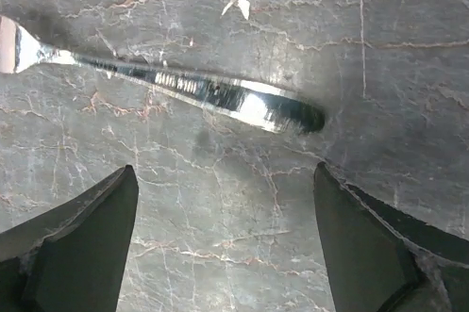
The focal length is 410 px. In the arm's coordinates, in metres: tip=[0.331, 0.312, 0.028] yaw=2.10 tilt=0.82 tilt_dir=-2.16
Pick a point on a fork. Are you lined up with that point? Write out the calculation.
Fork: pixel (262, 105)
Spot straight below the gripper: (244, 164)
Error right in the picture ≈ 0.008 m
Error up in the picture ≈ 0.024 m
Picture right, in the arm's axes = (cos(yaw), sin(yaw)) = (cos(2.10), sin(2.10)) = (-0.505, 0.863)
Picture up, in the arm's axes = (-sin(yaw), cos(yaw)) = (-0.863, -0.505)
Move = error right × picture right + error up × picture up = 0.008 × (-0.505, 0.863) + 0.024 × (-0.863, -0.505) = (-0.025, -0.005) m
Goal = tip + move = (0.331, 0.312) + (-0.025, -0.005) = (0.306, 0.307) m
Distance to move = √((-0.025)² + (-0.005)²) = 0.025 m
Lined up (within 0.02 m)? 0.025 ≥ 0.02, so no
